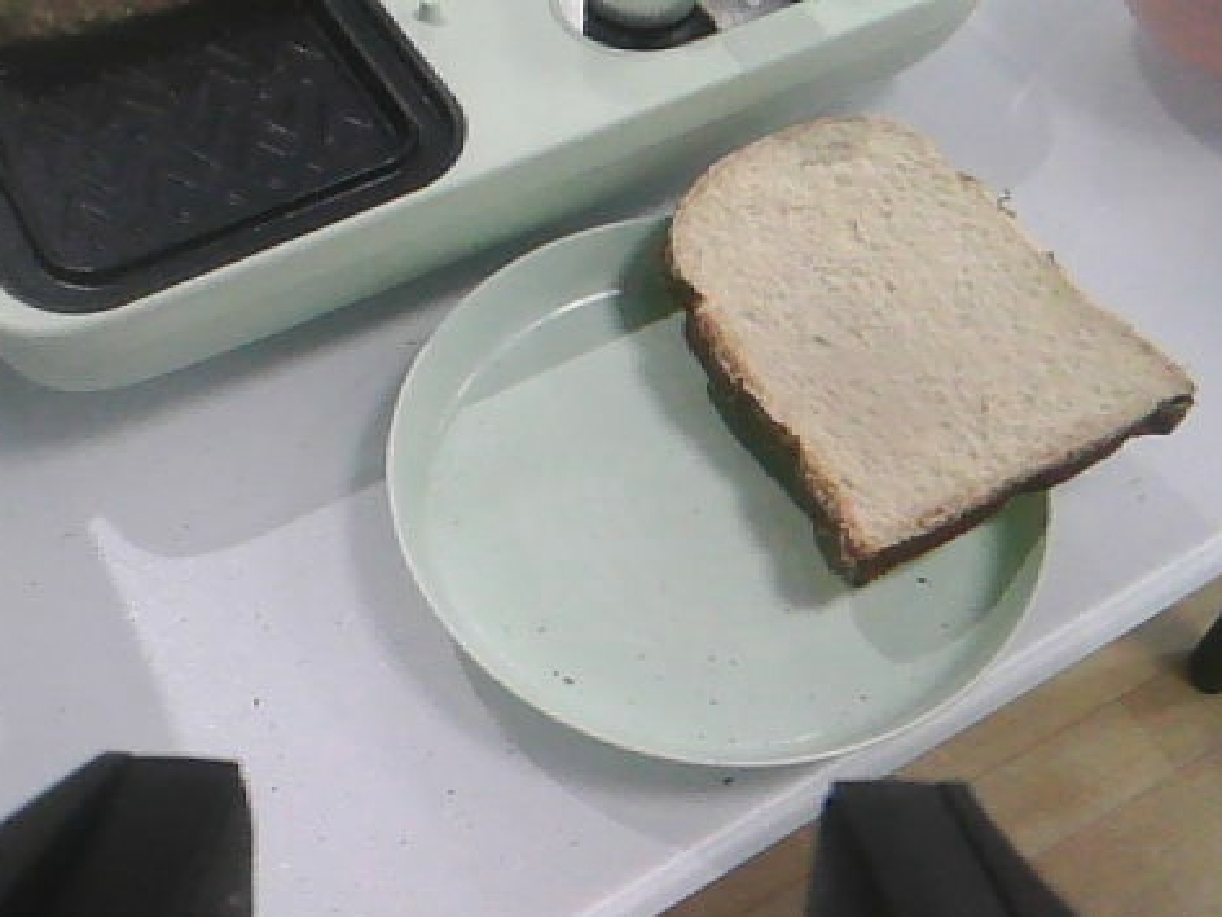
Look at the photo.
How wide do my fingers need to spread to hold the bread seen at (907, 361), in cm? Round it. Approx. 10 centimetres.
Tell me the distance from the viewpoint to the green plate. Answer in cm. Round it. Approx. 36 centimetres.
Length of the straight line joining the green plate seen at (601, 545) and the bread seen at (907, 361), in cm? Round it. Approx. 10 centimetres.
